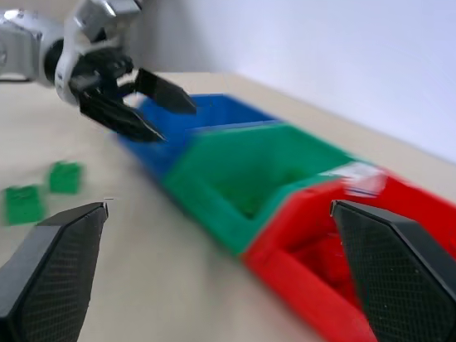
Operator: Would you mind estimating how wide the small green studded plastic brick at column 65, row 174 is? Use mm.
Robot: 31 millimetres
Operator: The red block at column 324, row 287 or the small green studded plastic brick at column 65, row 174: which one is farther away from the camera?
Robot: the small green studded plastic brick
